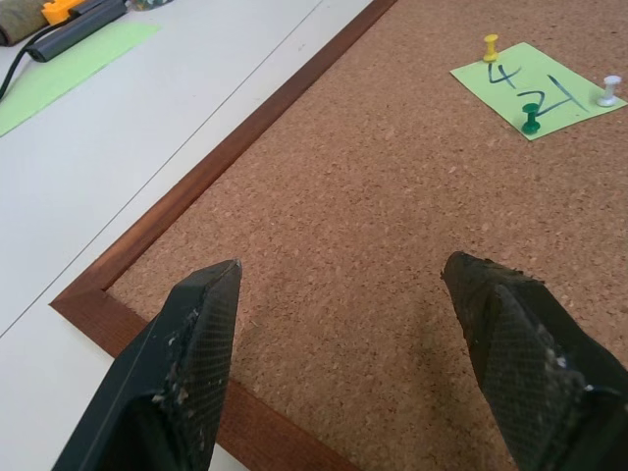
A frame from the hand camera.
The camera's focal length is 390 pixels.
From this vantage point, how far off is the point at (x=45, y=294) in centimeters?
20.2
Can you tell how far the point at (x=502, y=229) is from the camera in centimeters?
15.1
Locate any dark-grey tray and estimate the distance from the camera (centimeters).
can't see any dark-grey tray
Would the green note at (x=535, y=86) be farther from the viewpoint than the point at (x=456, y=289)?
yes
